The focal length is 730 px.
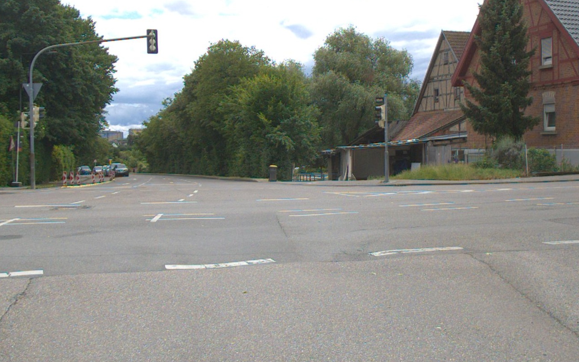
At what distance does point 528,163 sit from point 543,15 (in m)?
9.31

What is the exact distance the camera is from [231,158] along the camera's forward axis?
232ft

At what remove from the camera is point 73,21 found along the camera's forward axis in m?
58.8

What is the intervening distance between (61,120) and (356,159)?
2061 centimetres

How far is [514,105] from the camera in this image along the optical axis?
3367 cm

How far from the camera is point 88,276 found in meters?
8.77

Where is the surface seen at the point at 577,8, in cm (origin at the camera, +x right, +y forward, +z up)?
(1335, 3321, 760)

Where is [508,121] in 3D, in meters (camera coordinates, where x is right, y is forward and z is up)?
(10.30, 34.00, 2.67)

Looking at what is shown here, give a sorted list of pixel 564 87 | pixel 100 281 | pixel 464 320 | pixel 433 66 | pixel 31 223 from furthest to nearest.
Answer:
pixel 433 66 > pixel 564 87 > pixel 31 223 > pixel 100 281 > pixel 464 320

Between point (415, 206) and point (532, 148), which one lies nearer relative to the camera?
point (415, 206)

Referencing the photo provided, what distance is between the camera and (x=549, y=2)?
33.7m

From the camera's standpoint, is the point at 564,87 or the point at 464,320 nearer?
the point at 464,320

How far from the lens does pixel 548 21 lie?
34287 mm

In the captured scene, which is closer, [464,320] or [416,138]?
[464,320]

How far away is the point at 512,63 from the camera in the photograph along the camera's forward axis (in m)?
33.7

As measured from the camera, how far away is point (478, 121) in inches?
1341

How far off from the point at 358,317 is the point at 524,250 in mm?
4908

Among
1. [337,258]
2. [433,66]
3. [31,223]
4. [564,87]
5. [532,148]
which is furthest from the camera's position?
[433,66]

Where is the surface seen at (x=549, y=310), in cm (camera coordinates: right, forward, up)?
(242, 678, -115)

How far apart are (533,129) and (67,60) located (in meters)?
31.0

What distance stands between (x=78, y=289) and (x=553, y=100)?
1208 inches

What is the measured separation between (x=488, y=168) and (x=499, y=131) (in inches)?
172

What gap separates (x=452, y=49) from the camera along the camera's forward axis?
56.6m
